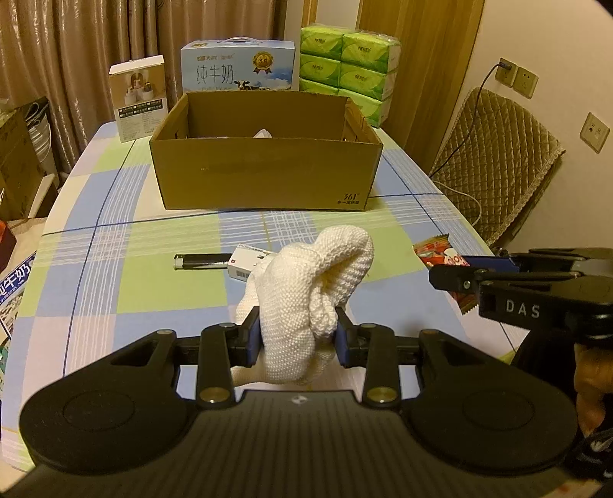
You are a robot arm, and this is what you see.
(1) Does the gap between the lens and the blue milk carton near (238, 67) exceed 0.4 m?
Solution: yes
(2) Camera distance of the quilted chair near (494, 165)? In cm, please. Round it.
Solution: Around 75 cm.
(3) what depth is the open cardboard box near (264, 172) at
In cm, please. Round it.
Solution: Looks like 40 cm.
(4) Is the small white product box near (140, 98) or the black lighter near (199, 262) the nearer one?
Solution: It looks like the black lighter is nearer.
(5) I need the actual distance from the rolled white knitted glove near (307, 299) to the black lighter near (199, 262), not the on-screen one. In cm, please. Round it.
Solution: My estimate is 27 cm.
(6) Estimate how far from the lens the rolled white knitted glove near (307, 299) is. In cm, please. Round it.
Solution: About 12 cm from the camera.
